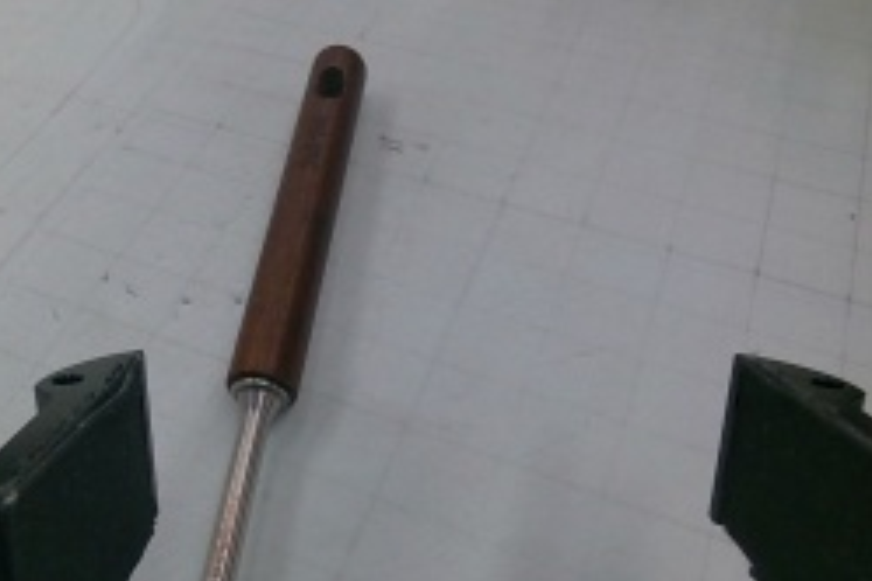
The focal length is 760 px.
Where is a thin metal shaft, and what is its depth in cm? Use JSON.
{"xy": [260, 397], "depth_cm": 17.9}
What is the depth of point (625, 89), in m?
0.25
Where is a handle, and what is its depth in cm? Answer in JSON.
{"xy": [271, 351], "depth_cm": 17.8}
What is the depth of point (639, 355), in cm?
19.2
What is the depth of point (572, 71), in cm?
25.5
